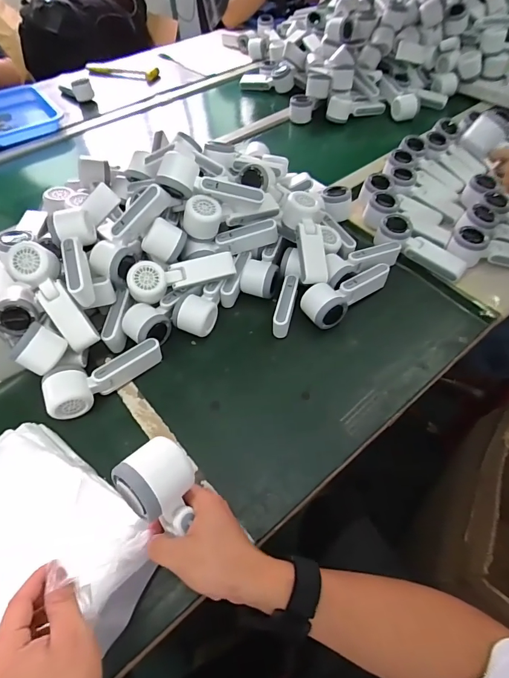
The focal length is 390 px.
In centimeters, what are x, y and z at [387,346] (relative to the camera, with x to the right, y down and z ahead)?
(21.4, 1.2, 63.4)

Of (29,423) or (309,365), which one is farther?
(309,365)

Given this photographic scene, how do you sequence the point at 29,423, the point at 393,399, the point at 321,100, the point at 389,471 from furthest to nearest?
the point at 389,471
the point at 321,100
the point at 393,399
the point at 29,423

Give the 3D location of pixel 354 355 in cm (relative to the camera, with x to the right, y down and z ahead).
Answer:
(15.6, 2.5, 61.2)

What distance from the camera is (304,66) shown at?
1136 mm

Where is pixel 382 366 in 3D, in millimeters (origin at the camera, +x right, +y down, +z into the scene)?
(196, 42, 600)

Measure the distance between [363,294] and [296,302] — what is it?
0.371 ft

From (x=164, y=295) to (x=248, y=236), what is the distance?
0.554 ft

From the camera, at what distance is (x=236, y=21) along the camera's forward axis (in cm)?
150.4

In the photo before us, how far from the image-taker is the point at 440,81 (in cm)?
107.0

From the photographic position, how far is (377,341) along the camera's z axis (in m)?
0.639

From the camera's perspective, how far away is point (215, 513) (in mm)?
361

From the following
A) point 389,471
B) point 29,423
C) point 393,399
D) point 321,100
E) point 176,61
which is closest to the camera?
point 29,423

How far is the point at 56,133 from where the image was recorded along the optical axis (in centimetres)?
109.8

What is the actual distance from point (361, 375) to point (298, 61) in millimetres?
1013

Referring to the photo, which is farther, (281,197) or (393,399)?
(281,197)

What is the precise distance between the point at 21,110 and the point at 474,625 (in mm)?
1509

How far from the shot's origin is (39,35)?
1513mm

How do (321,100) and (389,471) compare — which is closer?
(321,100)

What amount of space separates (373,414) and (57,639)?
42.5cm

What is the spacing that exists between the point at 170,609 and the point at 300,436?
0.247m

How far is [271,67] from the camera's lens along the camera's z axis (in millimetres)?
1170

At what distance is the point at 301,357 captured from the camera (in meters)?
0.604
